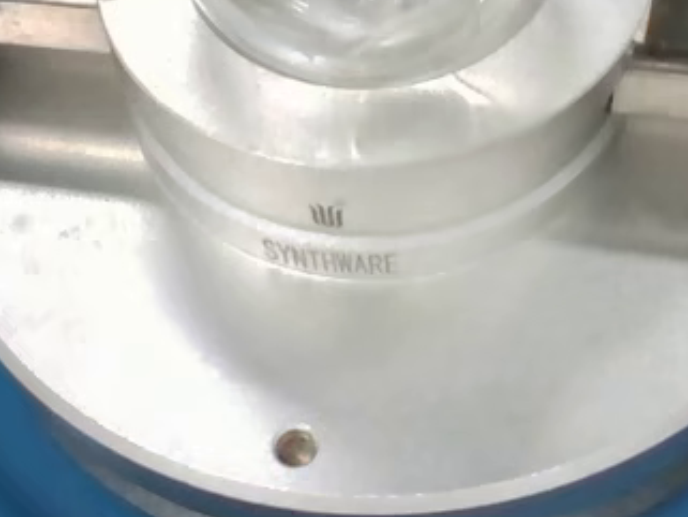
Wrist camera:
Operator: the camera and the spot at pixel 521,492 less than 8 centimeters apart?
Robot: No.
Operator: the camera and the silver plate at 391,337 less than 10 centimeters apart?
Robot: No.
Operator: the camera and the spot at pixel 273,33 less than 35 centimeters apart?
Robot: Yes.
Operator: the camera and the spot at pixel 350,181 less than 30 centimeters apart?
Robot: Yes.
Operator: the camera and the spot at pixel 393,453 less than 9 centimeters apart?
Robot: No.
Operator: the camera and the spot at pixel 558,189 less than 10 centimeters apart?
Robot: No.
